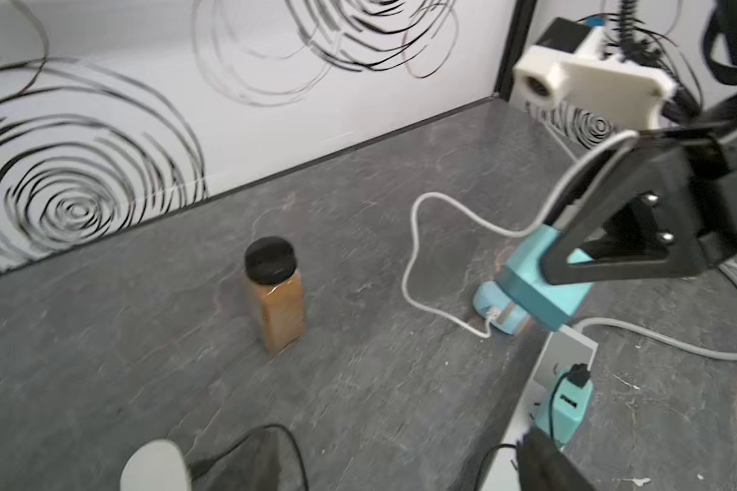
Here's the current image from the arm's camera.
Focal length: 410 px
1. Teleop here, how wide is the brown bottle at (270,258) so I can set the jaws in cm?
4.2 centimetres
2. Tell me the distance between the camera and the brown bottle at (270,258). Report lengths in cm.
34.5 centimetres
